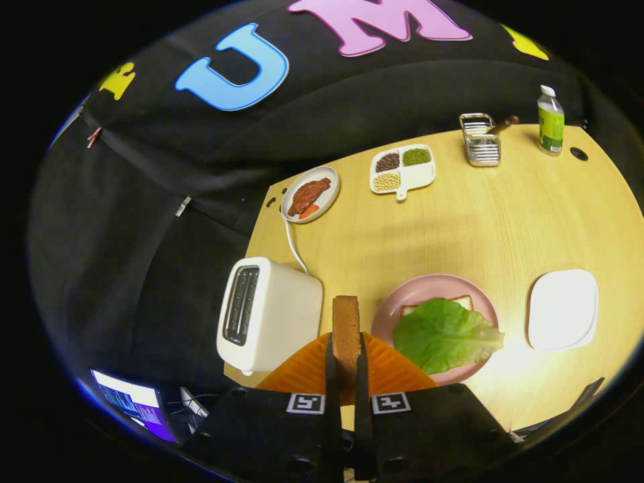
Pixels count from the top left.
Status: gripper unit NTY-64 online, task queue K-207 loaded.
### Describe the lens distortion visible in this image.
strong fisheye curvature

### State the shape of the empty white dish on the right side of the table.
square with rounded corners

### how far away is the spot at pixel <251, 199> from the camera in this shot
approximately 39.5 in

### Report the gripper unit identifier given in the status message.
NTY-64

### Quick one: depth of the white toaster seen at <266, 314>?
approximately 12.1 in

### The pink plate seen at <414, 295> vs the green lettuce leaf seen at <445, 335>: is the first one farther from the camera?
yes

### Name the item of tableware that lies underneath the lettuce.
a pink plate

